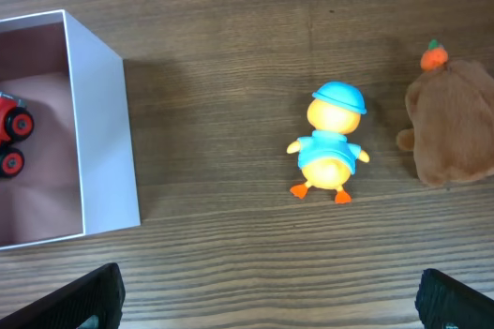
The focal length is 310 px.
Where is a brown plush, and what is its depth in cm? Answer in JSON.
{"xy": [469, 136], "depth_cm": 24.3}
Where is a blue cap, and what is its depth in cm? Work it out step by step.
Location: (339, 94)
Edges: (321, 87), (364, 102)
Size in pixels = √((364 - 321)² + (102 - 87)²) = 46 px
Real size ≈ 4.3 cm
Depth = focal length · real size / size in pixels = 310 · 4.3 / 46 = 29.0 cm
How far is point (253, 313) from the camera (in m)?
0.310
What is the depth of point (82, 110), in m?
0.254
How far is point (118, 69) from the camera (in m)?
0.329
